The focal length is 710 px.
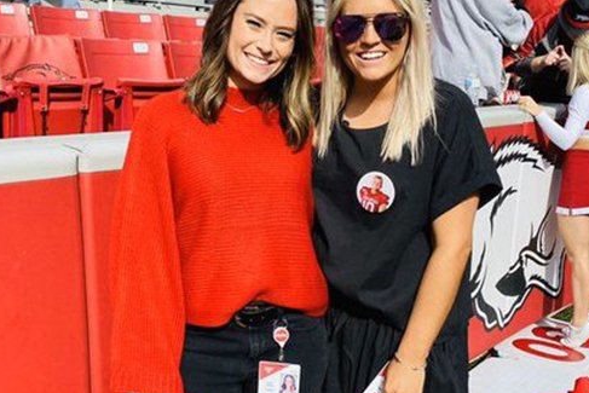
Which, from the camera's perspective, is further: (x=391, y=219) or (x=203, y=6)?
(x=203, y=6)

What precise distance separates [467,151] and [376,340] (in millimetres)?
564

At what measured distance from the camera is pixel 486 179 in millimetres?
1763

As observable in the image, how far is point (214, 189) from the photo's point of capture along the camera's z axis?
5.45 ft

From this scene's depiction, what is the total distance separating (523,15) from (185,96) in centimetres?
287

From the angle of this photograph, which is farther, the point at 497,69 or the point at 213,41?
the point at 497,69

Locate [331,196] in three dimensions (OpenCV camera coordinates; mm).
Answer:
(98, 0, 1866)

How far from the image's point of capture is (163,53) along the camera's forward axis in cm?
654

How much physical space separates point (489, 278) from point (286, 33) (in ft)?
8.53

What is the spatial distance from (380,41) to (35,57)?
173 inches

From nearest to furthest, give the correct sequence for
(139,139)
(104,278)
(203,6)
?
(139,139) → (104,278) → (203,6)

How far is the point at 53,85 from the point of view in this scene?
453 centimetres

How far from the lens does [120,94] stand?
16.0ft

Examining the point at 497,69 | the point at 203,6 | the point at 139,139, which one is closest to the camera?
the point at 139,139

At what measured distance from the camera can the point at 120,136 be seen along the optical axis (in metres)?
2.13

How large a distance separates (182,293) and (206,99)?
1.52 ft

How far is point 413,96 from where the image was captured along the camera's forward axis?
1.79 metres

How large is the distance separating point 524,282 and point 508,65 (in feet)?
5.15

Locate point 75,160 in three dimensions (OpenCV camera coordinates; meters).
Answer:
(-0.57, -0.09, 1.86)

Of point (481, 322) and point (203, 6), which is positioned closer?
point (481, 322)

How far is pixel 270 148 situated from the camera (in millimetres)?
1751

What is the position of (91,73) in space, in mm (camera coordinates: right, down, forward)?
(-1650, -1002, 5797)

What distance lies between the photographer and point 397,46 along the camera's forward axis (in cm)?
179
